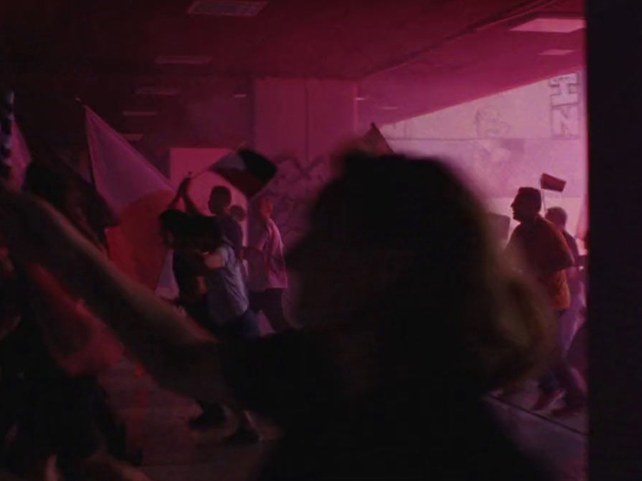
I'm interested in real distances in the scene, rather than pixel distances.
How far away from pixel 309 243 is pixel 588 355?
415cm

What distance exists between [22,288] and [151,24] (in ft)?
25.3

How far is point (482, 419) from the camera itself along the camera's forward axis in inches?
60.5

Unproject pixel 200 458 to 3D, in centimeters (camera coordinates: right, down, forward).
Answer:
(-93, 169, 795)

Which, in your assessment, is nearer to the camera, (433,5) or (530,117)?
(433,5)

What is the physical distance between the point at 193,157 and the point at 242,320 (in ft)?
46.9

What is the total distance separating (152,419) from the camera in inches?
381

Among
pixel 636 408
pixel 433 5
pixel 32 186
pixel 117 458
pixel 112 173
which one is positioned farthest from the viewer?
pixel 433 5

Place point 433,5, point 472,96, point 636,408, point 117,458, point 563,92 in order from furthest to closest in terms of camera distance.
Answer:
point 563,92 → point 472,96 → point 433,5 → point 117,458 → point 636,408

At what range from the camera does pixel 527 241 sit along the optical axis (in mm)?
9449

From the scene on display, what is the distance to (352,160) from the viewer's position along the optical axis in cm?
168

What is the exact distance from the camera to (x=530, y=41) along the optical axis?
1410 centimetres

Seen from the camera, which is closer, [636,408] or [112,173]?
[636,408]

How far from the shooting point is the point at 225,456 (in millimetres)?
8026

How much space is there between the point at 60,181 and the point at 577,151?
42.6 m

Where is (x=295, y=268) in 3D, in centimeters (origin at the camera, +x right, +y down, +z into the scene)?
(-4, 4, 167)

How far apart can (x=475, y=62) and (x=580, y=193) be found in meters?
25.8

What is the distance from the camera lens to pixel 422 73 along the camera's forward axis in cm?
1689

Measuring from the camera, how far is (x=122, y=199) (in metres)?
8.36

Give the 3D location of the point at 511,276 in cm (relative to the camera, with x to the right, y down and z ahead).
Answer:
(32, 6, 174)

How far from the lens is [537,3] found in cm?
1137

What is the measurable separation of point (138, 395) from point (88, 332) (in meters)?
6.55

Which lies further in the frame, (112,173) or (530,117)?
(530,117)
